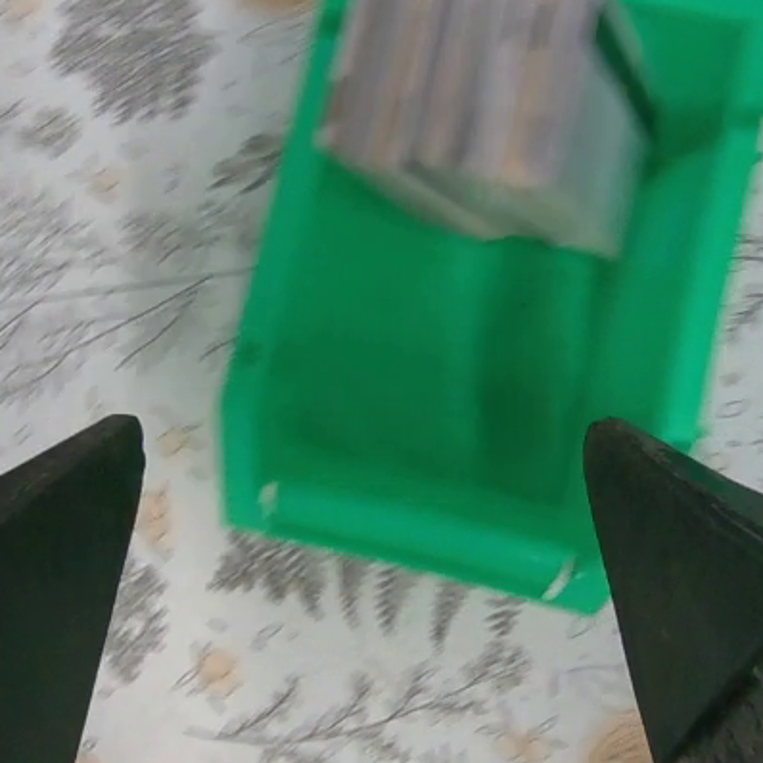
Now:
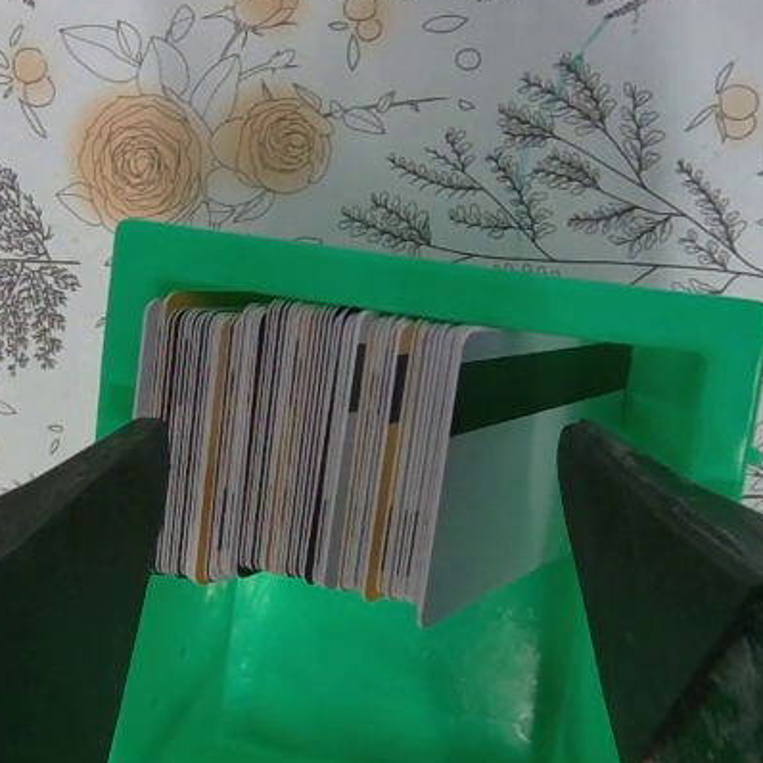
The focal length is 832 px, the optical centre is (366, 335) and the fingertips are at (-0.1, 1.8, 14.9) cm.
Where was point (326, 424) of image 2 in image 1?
[484, 51]
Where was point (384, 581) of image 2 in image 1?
[518, 168]
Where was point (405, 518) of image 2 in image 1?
[542, 123]
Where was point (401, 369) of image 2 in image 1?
[542, 15]
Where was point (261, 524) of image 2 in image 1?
[429, 120]
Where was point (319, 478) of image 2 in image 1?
[475, 90]
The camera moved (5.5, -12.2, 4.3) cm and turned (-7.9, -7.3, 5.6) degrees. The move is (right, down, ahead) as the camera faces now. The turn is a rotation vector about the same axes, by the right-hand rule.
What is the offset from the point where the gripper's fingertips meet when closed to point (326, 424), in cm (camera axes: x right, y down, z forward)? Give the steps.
Match in image 1: (484, 51)
Lens distortion: small
Corrected for the turn = (484, 51) rotated by (7.9, 7.3, -5.6) degrees = (568, -111)
Parallax in y = -111 - 424 = -535 px
Pixels from centre = -111 - 335 = -446 px
Depth = (focal length · move down - pixels from centre · move ahead) / parallax = (832 · (-12.2) - (-446) · 4.3) / (-535) = (-10150.4 - (-1917.8)) / (-535) = -8232.6 / (-535) = 15.4 cm
Right of the camera = (x - centre x) · depth / focal length = (326 - 366) · 15.4 / 832 = -0.7 cm
Down from the camera = (y - centre y) · depth / focal length = (424 - 335) · 15.4 / 832 = 1.6 cm
From the fingertips = (right, down, depth) - fingertips = (-0.7, 1.6, 15.4) - (-0.1, 1.8, 14.9) = (-0.6, -0.2, 0.5) cm
If I closed now, would that point be between the fingertips? yes
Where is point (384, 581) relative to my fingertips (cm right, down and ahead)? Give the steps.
Match in image 1: (518, 168)
Lens distortion: small
Corrected for the turn = (518, 168) rotated by (7.9, 7.3, -5.6) degrees = (615, 16)
Parallax in y = 16 - 581 = -565 px
Pixels from centre = 16 - 335 = -319 px
Depth = (focal length · move down - pixels from centre · move ahead) / parallax = (832 · (-12.2) - (-319) · 4.3) / (-565) = (-10150.4 - (-1371.7)) / (-565) = -8778.7 / (-565) = 15.5 cm
Right of the camera = (x - centre x) · depth / focal length = (384 - 366) · 15.5 / 832 = 0.3 cm
Down from the camera = (y - centre y) · depth / focal length = (581 - 335) · 15.5 / 832 = 4.6 cm
From the fingertips = (right, down, depth) - fingertips = (0.3, 4.6, 15.5) - (-0.1, 1.8, 14.9) = (0.4, 2.8, 0.6) cm
If I closed now, would that point be between the fingertips? no
